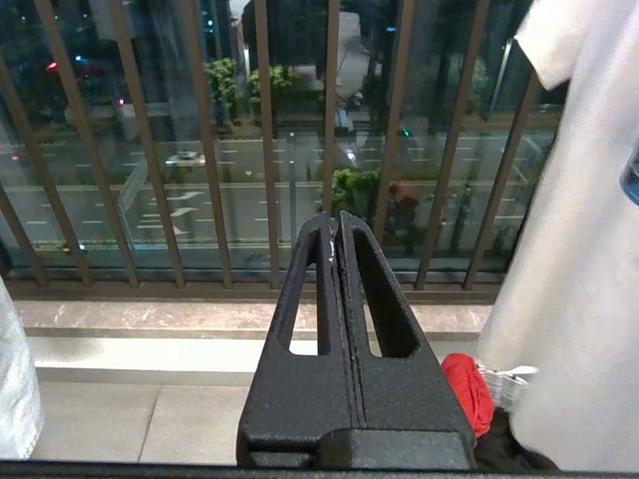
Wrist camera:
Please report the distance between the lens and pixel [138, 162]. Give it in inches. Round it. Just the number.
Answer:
40
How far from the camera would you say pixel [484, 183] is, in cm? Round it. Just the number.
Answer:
104
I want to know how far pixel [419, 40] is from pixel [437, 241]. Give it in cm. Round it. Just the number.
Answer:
51
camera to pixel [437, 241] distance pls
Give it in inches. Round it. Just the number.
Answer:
45
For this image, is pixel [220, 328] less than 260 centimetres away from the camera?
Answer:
Yes.
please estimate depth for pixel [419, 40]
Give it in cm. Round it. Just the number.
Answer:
84
